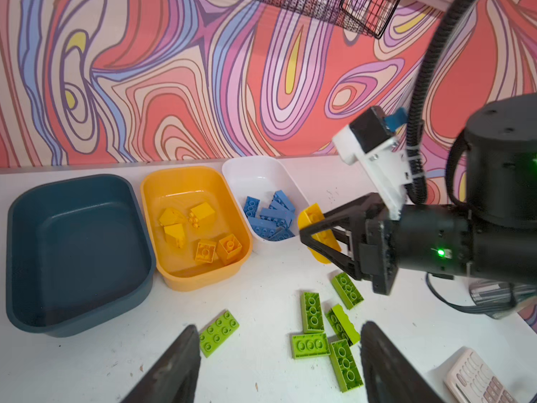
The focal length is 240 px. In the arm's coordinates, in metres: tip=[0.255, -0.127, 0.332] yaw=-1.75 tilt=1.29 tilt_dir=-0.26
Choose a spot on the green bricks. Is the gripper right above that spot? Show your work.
Green bricks: pixel (313, 311)
Going straight down, the gripper lands: below the image
Offset right in the image ≈ 0.159 m
Offset up in the image ≈ 0.157 m
Image right, in the arm's axes = (cos(yaw), sin(yaw)) = (cos(-1.75), sin(-1.75)) = (-0.178, -0.984)
Image up, in the arm's axes = (-sin(yaw), cos(yaw)) = (0.984, -0.178)
Move = offset right · image right + offset up · image up = 0.159 · (-0.178, -0.984) + 0.157 · (0.984, -0.178) = (0.126, -0.184) m
New position = tip + move = (0.255, -0.127) + (0.126, -0.184) = (0.381, -0.311) m
Length of the move = √(0.126² + (-0.184)²) = 0.223 m
Lined up (within 0.02 m)? 0.223 ≥ 0.02, so no
